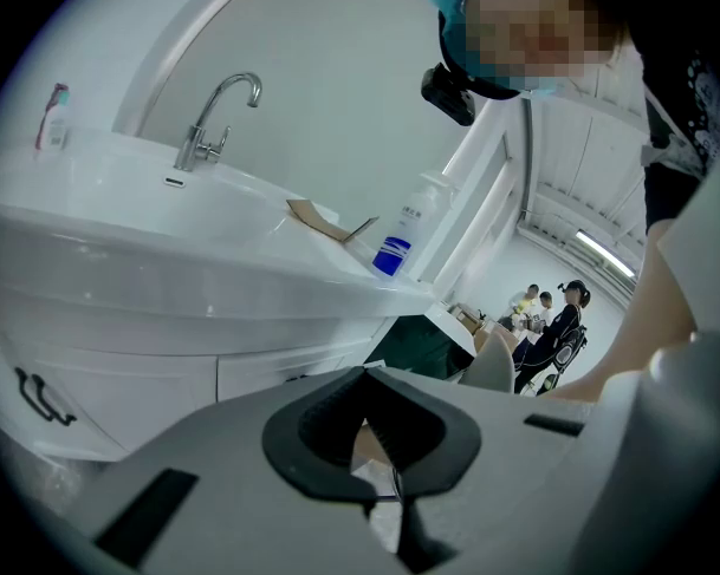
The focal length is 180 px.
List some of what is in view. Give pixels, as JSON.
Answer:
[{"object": "faucet", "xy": [192, 145]}]

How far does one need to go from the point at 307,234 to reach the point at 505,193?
2.535 m

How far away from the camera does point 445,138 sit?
932mm

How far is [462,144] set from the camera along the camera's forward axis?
1043mm

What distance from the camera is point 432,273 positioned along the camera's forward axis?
6.790ft

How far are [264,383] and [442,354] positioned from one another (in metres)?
0.742

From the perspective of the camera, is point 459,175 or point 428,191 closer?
point 428,191

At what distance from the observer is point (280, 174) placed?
1.979 feet

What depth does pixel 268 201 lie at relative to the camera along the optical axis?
0.457 meters

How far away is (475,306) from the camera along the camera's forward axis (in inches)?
131.36

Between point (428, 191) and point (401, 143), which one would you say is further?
point (401, 143)

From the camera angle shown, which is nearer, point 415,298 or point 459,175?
point 415,298

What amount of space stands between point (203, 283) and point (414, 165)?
4.085 ft

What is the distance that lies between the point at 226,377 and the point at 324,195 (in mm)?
810

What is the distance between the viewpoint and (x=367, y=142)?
0.707 m

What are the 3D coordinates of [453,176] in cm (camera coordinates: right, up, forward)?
(71.4, 84.9, 112.1)

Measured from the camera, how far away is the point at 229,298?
110 mm

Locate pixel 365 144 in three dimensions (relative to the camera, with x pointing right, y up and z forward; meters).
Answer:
(0.026, 0.691, 0.712)
